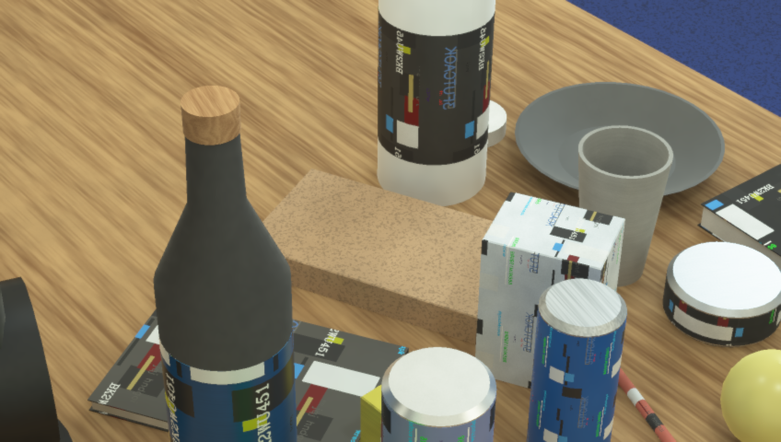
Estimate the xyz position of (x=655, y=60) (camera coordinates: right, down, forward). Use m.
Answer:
(0.240, -0.146, 1.421)

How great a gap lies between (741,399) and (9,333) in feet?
1.49

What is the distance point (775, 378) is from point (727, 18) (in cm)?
242.4

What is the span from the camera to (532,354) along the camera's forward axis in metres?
1.05

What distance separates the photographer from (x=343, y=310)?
113.3cm

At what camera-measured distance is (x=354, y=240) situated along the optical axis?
1.16 meters

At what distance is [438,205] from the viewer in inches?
47.00

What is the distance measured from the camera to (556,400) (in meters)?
0.95

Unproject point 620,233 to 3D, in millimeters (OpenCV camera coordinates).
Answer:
(151, 8, 1025)

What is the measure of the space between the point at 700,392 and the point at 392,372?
27.0 centimetres

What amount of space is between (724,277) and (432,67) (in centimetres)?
26.2

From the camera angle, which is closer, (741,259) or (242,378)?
(242,378)

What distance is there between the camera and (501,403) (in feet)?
3.47

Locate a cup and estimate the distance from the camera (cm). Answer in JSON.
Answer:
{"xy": [625, 191], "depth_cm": 109.5}

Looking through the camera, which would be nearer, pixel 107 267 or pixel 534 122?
pixel 107 267

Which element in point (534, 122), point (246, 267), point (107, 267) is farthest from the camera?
point (534, 122)

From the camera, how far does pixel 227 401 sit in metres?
0.87

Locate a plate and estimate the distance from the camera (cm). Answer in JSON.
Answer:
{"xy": [612, 104], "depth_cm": 133.4}

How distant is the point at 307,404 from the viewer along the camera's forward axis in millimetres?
1039
